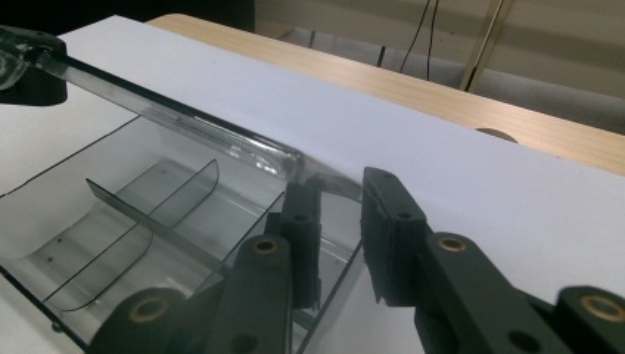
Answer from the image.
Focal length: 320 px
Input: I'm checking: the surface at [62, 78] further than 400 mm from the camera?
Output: No.
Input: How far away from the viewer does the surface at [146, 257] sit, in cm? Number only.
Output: 19.6
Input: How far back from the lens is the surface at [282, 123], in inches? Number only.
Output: 11.7
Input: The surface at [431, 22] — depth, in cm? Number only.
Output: 122.5
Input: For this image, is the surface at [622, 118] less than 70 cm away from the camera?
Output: No.
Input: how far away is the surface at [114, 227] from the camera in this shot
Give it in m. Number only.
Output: 0.212
